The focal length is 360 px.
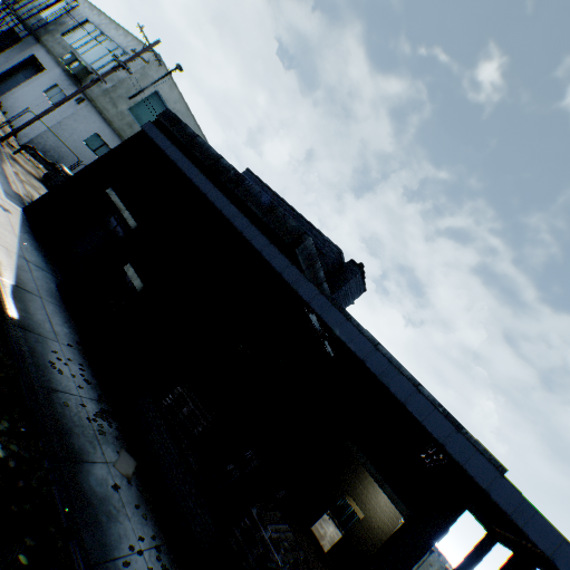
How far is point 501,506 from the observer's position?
5.59m

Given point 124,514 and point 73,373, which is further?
point 73,373

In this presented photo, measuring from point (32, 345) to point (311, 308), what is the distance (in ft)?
22.0

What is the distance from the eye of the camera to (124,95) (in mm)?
22961

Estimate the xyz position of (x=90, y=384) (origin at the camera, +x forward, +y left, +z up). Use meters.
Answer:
(9.83, 5.07, -2.60)

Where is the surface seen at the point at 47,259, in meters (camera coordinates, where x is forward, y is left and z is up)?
(13.35, 8.47, 0.95)

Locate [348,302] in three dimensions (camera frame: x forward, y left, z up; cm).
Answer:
(1620, -297, -79)

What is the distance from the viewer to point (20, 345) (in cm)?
852

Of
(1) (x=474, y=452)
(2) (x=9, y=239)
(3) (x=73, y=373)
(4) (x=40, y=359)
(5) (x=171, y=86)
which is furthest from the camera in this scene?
(5) (x=171, y=86)

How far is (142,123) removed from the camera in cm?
2491

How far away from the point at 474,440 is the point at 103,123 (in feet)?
86.7

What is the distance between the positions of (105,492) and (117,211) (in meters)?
10.1

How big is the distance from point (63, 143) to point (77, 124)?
1.51m

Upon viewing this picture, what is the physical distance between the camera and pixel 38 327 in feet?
31.7

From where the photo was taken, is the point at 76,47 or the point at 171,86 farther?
the point at 76,47

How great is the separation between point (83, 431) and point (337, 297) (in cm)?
992

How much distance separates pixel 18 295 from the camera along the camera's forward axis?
996 centimetres

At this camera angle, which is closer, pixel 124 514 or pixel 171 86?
pixel 124 514

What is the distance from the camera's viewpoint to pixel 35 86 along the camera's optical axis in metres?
25.1

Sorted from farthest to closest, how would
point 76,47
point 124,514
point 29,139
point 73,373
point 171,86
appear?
point 76,47, point 171,86, point 29,139, point 73,373, point 124,514

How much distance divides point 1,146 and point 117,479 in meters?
18.7

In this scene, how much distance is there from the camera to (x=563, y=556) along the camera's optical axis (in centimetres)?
514

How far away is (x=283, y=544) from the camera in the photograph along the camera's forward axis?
313 inches
